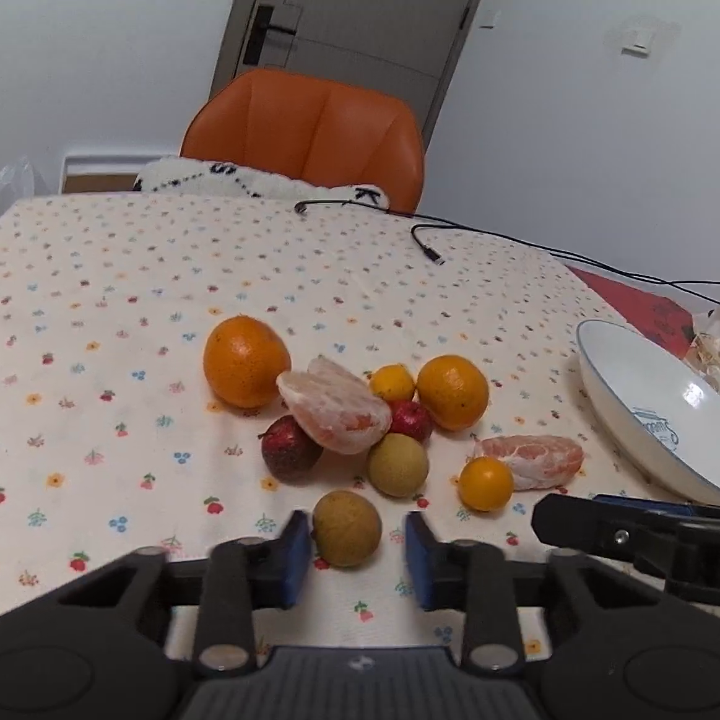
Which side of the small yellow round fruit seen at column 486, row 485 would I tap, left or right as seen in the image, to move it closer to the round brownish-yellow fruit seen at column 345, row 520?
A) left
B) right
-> B) right
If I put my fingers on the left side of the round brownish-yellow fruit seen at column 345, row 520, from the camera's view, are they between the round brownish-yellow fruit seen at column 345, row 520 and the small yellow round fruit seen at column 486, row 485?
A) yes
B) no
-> B) no
